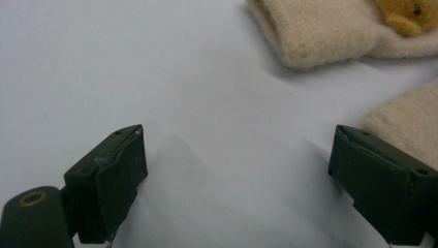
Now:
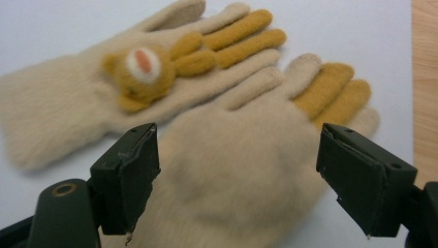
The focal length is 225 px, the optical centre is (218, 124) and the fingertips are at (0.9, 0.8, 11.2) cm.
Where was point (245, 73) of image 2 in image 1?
out of view
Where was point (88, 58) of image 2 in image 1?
out of view
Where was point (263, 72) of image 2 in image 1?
out of view
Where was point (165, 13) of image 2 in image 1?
out of view
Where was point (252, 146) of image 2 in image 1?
out of view
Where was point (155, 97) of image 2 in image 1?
[432, 25]
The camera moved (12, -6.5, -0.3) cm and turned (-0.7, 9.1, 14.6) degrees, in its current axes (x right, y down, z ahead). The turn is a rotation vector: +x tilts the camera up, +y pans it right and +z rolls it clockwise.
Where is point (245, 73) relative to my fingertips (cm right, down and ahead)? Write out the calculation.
Match in image 1: out of view, so can't triangulate
Depth ≈ 16.2 cm
Right of the camera = (x - centre x) × depth / focal length = (245 - 218) × 16.2 / 225 = 1.9 cm
Down from the camera = (y - centre y) × depth / focal length = (73 - 124) × 16.2 / 225 = -3.7 cm
From the fingertips = (right, down, depth) - fingertips = (1.9, -3.7, 16.2) - (0.9, 0.8, 11.2) = (1.0, -4.5, 5.0) cm
Between the fingers? no
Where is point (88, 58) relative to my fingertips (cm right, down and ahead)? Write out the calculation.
Match in image 1: out of view, so can't triangulate
Depth ≈ 14.9 cm
Right of the camera = (x - centre x) × depth / focal length = (88 - 218) × 14.9 / 225 = -8.6 cm
Down from the camera = (y - centre y) × depth / focal length = (58 - 124) × 14.9 / 225 = -4.4 cm
From the fingertips = (right, down, depth) - fingertips = (-8.6, -4.4, 14.9) - (0.9, 0.8, 11.2) = (-9.5, -5.2, 3.7) cm
Between the fingers? no
